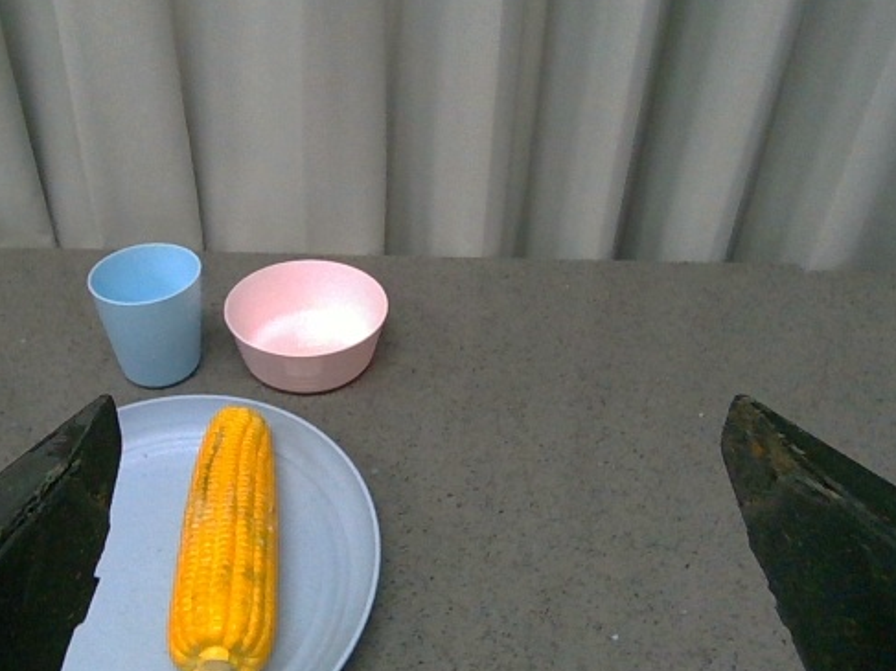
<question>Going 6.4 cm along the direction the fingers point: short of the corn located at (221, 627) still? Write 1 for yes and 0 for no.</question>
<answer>1</answer>
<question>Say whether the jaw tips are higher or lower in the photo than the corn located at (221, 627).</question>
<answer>In the photo, the jaw tips appear higher than the corn located at (221, 627).</answer>
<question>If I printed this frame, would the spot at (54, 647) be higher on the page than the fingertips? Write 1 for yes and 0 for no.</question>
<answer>0.</answer>
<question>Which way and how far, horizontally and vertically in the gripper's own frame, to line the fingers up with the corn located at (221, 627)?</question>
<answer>Shift 6.4 cm to the left and 23.6 cm down.</answer>
